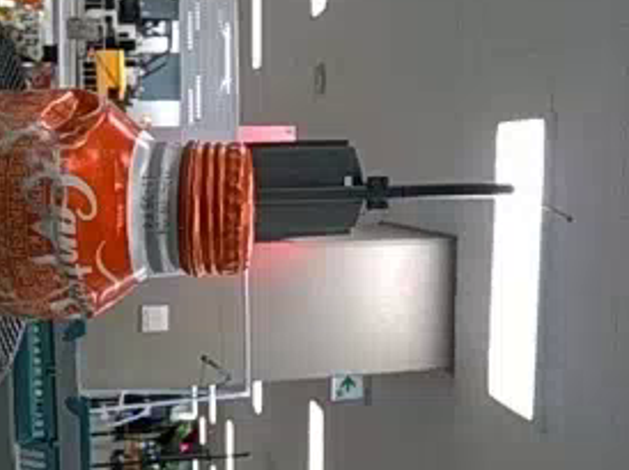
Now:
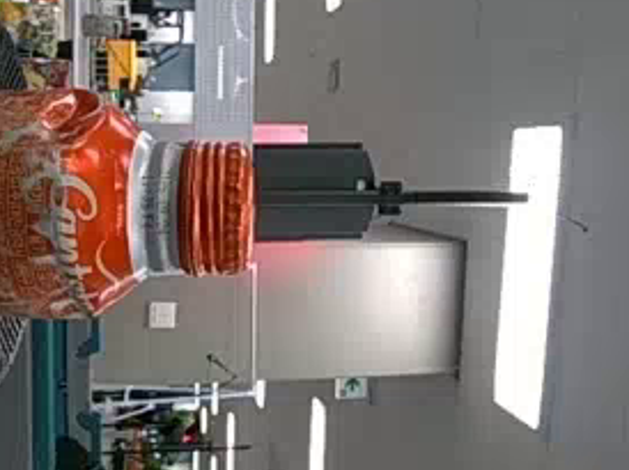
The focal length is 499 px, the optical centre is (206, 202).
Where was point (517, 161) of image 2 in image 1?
[502, 154]
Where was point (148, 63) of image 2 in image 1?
[136, 72]
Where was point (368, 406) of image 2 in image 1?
[365, 407]
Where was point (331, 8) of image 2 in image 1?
[316, 12]
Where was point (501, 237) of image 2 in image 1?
[489, 229]
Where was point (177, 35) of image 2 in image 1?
[166, 44]
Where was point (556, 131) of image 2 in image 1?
[540, 124]
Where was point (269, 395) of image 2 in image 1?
[266, 397]
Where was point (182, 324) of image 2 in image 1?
[174, 327]
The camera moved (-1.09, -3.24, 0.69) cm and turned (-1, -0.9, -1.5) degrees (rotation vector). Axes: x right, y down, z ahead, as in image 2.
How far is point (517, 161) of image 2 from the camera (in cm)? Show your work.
In image 1: (502, 154)
Lens distortion: small
Without the rotation = (502, 154) rotated by (1, 0.9, 1.5) degrees = (515, 153)
Disparity in y = 153 - 161 = -8 px, too small to triangulate
Estimated depth: about 214.6 cm
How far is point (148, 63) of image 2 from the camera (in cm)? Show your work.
In image 1: (136, 72)
Lens distortion: small
Without the rotation = (136, 72) rotated by (1, 0.9, 1.5) degrees = (147, 61)
Disparity in y = 61 - 63 = -2 px, too small to triangulate
Estimated depth: about 853.0 cm
